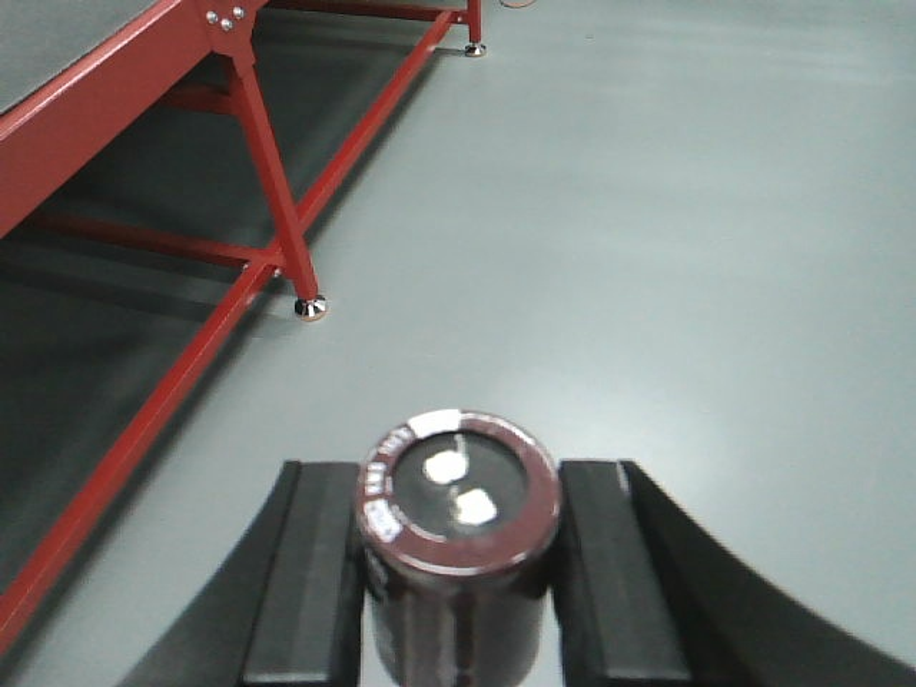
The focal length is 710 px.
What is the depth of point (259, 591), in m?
0.10
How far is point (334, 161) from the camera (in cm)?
182.0
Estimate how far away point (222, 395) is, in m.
1.49
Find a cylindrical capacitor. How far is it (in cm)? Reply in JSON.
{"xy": [460, 487], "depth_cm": 11.7}
